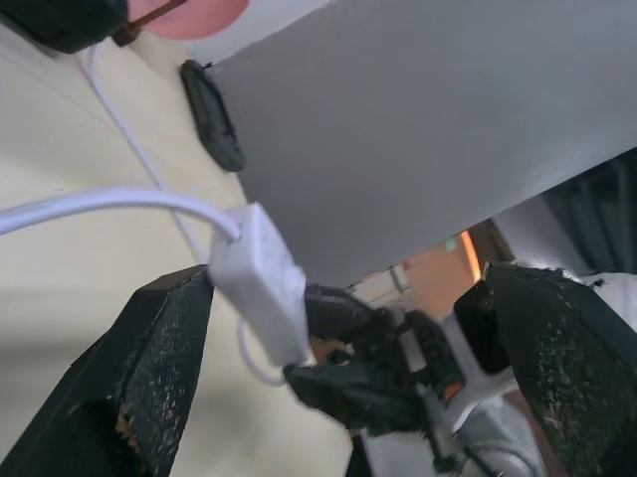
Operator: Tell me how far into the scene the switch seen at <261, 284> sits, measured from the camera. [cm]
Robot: About 9.7 centimetres
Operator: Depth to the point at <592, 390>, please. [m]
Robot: About 0.063 metres
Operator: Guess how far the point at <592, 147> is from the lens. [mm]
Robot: About 873 millimetres
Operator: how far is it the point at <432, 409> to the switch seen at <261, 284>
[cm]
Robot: About 13.2 centimetres
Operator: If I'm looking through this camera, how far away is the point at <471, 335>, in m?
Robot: About 0.199 metres
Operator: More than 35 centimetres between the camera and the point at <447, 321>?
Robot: No
